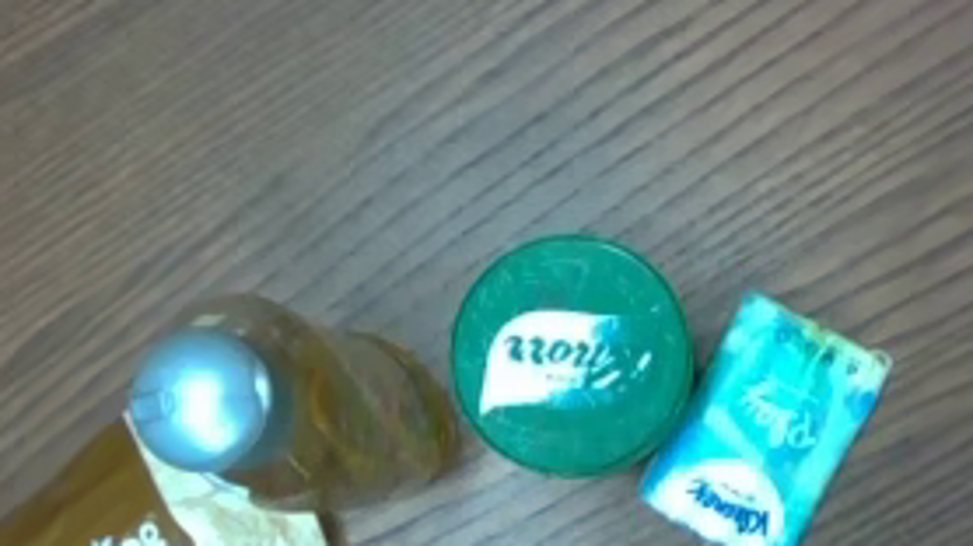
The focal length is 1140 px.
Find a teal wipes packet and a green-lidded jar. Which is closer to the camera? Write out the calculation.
Teal wipes packet: pixel (736, 477), depth ~ 35.2 cm
Green-lidded jar: pixel (575, 351), depth ~ 29.9 cm
Comparison: 29.9 < 35.2
Answer: green-lidded jar
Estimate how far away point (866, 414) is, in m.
0.345
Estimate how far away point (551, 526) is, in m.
0.389
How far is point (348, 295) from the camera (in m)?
0.403
